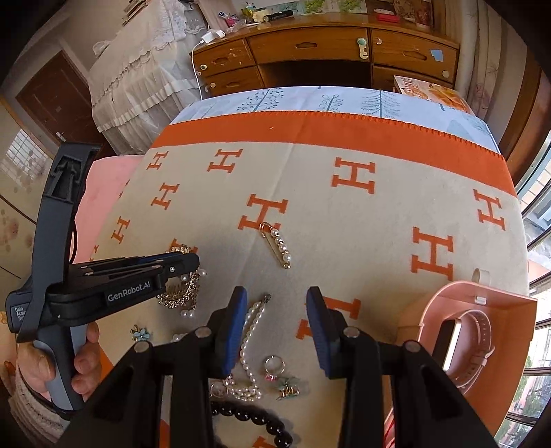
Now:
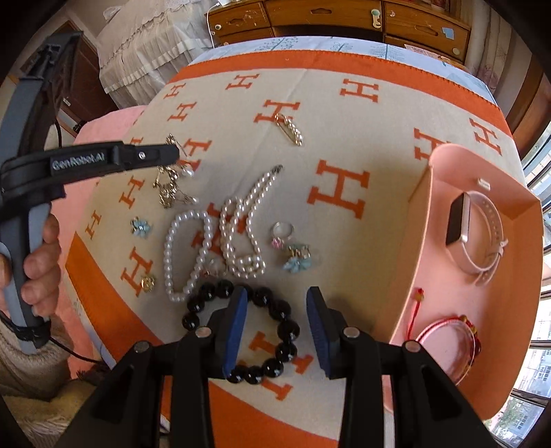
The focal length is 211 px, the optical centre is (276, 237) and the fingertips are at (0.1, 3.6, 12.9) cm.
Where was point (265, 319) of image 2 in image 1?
[263, 432]
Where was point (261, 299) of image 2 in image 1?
[259, 420]
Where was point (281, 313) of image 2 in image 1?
[276, 429]
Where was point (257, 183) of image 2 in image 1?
[247, 314]
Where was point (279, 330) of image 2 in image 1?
[276, 441]
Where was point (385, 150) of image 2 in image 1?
[380, 265]
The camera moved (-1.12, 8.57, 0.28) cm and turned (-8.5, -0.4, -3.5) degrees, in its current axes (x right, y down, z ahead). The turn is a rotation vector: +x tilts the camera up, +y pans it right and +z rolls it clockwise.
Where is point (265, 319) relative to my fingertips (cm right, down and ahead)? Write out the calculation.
Match in image 1: (263, 432)
Lens distortion: too large to triangulate
Depth ≈ 14.6 cm
Right of the camera ≈ -0.8 cm
Down from the camera ≈ 6.0 cm
From the fingertips = (right, down, depth) - fingertips = (-0.8, 6.0, 14.6) - (0.1, 3.6, 12.9) = (-0.9, 2.4, 1.7) cm
Between the fingers? no
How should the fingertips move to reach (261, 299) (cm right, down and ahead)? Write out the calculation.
Match in image 1: (259, 420)
Lens distortion: too large to triangulate
Depth ≈ 14.0 cm
Right of the camera ≈ -1.0 cm
Down from the camera ≈ 4.3 cm
From the fingertips = (right, down, depth) - fingertips = (-1.0, 4.3, 14.0) - (0.1, 3.6, 12.9) = (-1.1, 0.7, 1.1) cm
Between the fingers? maybe
